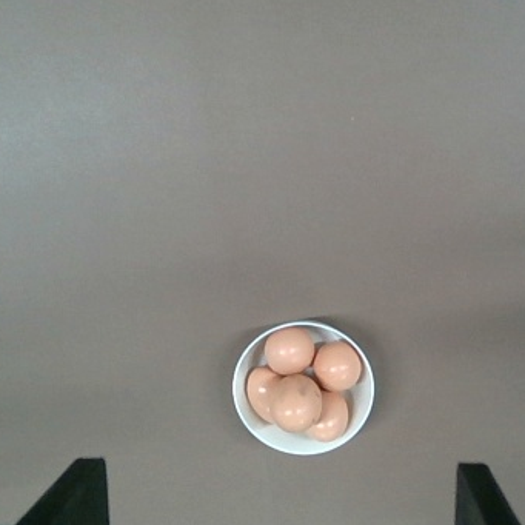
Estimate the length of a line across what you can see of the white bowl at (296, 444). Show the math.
Actual size ≈ 11.9 cm
Edge pixels: (233, 387), (373, 387)
Apparent size = 373 - 233 = 140 px
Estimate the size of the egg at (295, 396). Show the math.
Actual size ≈ 4.4 cm
Edge pixels: (295, 374), (295, 431)
Apparent size = 431 - 374 = 57 px
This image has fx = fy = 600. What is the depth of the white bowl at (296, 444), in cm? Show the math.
Depth = focal length × actual size / apparent size = 600 × 11.9 / 140 = 51.0 cm
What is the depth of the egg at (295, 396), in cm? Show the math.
Depth = focal length × actual size / apparent size = 600 × 4.4 / 57 = 46.3 cm
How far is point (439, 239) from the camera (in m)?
0.52
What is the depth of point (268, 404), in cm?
49.3
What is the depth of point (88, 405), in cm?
55.1
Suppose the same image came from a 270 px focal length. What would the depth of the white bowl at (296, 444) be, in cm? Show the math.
Depth = focal length × actual size / apparent size = 270 × 11.9 / 140 = 22.9 cm
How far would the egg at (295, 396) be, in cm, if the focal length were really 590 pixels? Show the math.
Depth = focal length × actual size / apparent size = 590 × 4.4 / 57 = 45.5 cm
